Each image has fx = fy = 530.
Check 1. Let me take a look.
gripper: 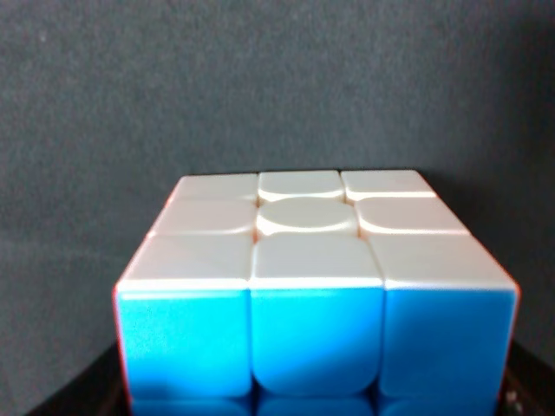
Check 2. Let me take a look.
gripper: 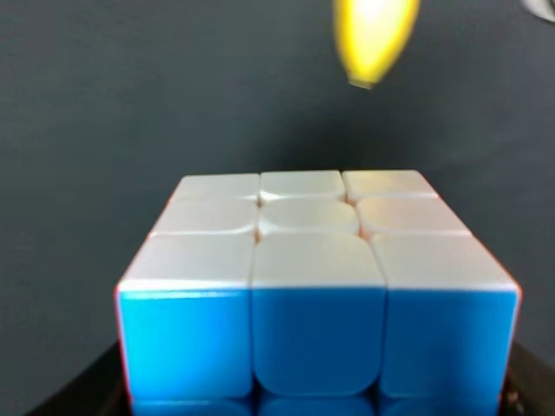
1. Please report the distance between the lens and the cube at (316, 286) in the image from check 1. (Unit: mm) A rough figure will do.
76
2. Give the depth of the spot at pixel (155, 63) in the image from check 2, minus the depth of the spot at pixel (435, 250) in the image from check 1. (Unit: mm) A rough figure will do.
168
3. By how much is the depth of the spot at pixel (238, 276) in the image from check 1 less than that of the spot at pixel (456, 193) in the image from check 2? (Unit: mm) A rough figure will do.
250
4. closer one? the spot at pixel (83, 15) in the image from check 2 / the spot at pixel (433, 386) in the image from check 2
spot at pixel (433, 386) in the image from check 2
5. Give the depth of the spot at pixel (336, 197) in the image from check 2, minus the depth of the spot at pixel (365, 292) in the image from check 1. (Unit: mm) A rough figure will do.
34
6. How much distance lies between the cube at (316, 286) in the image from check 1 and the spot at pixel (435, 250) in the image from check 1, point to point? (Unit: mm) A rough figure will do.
23
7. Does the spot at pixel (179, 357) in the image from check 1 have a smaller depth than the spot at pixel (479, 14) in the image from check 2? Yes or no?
Yes
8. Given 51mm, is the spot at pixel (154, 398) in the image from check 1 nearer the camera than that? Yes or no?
No
